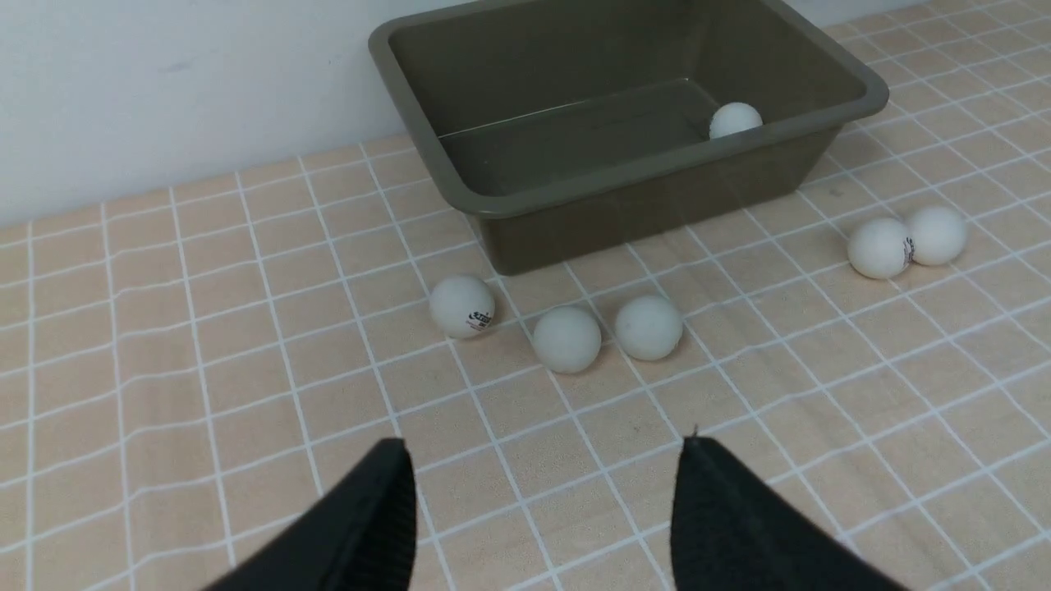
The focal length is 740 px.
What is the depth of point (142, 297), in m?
0.487
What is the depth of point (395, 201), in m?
0.553
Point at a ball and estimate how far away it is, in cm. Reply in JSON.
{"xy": [461, 296], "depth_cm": 44.3}
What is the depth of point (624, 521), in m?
0.385
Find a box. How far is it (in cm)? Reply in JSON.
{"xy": [560, 93], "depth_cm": 61.9}
